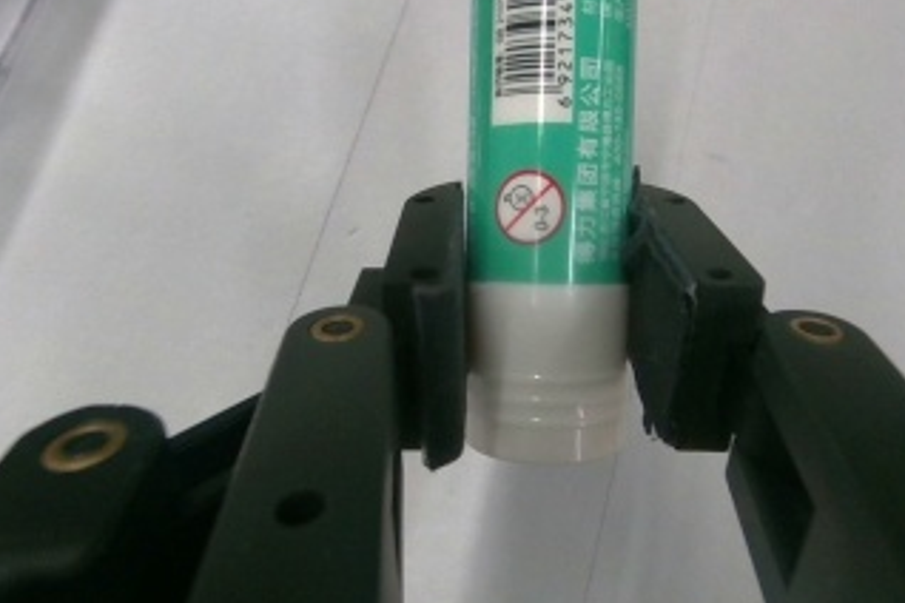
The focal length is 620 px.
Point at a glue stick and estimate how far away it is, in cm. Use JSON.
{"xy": [553, 15], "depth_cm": 7.4}
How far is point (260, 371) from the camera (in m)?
0.16
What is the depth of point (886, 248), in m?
0.17
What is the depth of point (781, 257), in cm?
16.8
